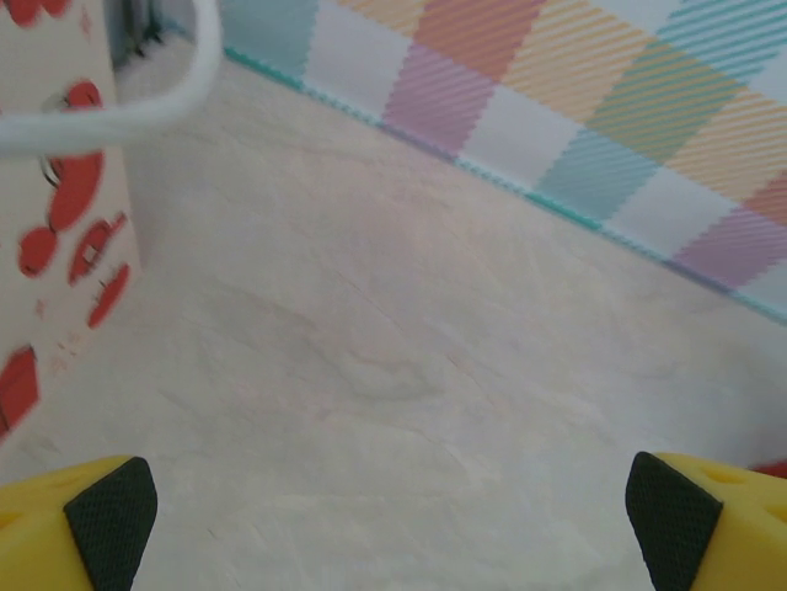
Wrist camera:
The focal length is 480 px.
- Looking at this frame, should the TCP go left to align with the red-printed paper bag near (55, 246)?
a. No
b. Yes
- b.
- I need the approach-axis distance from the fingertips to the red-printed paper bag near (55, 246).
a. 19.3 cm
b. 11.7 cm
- b.
